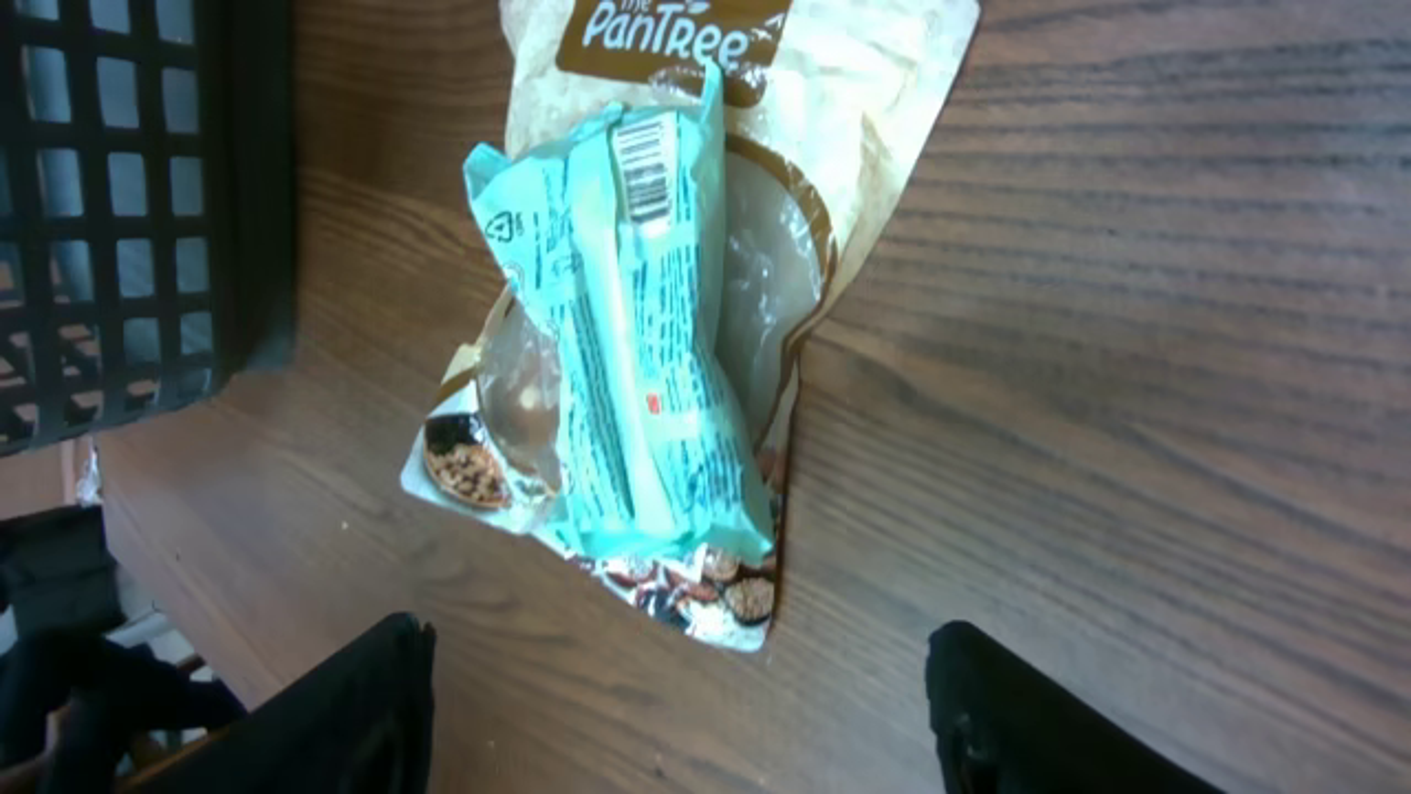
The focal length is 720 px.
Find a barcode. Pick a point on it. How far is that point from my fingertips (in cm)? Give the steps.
Where the fingertips would meet: at (697, 655), depth ≈ 9.5 cm
Barcode: at (644, 144), depth ≈ 17.9 cm
Ahead = object depth - fingertip depth = 17.9 - 9.5 = 8.4 cm
Right of the fingertips ≈ -1.3 cm
Down from the fingertips ≈ -9.7 cm
Distance = sqrt(ahead^2 + right^2 + down^2) = sqrt(8.4^2 + (-1.3)^2 + (-9.7)^2) = 12.9 cm
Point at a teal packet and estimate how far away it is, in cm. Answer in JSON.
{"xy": [600, 212], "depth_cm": 18.0}
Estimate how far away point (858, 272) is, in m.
0.20
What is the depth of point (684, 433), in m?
0.18
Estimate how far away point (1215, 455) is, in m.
0.16
